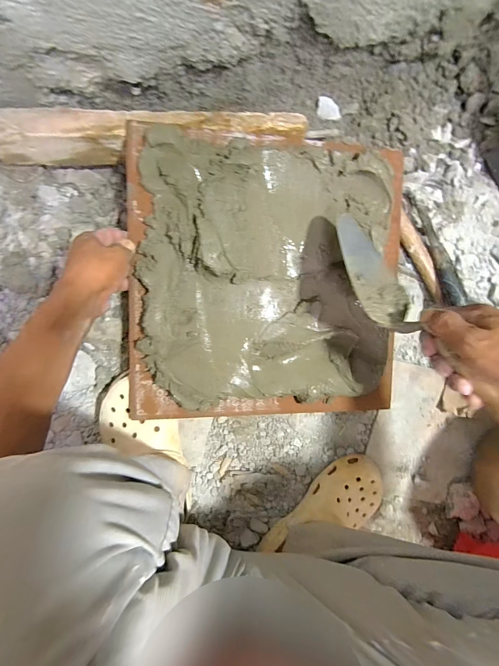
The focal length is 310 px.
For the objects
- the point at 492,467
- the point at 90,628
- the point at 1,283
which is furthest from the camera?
the point at 492,467

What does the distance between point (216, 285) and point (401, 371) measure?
34.8 cm

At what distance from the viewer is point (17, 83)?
0.371 metres

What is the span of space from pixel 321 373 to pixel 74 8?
49.5 cm

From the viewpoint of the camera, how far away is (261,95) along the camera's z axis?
0.524 meters

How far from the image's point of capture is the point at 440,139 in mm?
551

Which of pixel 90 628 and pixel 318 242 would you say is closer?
pixel 90 628

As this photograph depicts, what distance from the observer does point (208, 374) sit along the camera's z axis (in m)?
0.433

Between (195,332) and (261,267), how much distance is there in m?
0.130

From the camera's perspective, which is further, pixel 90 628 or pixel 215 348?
pixel 215 348

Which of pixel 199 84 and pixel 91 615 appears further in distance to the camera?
pixel 199 84

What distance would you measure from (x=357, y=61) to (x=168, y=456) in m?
0.665

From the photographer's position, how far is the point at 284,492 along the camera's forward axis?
54.4cm

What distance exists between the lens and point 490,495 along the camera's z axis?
504mm

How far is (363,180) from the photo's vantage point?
0.452 metres

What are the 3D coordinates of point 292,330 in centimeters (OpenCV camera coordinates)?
(6.2, -0.3, 45.2)

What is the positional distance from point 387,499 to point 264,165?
593mm

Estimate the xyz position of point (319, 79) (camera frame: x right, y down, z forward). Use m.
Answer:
(0.116, -0.420, 0.519)

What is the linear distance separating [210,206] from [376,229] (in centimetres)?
23.5

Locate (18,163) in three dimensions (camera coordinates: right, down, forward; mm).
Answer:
(-315, -231, 425)

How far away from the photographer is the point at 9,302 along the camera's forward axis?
461 millimetres

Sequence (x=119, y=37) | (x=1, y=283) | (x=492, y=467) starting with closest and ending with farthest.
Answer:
1. (x=119, y=37)
2. (x=1, y=283)
3. (x=492, y=467)

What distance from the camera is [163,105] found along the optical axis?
1.574 ft
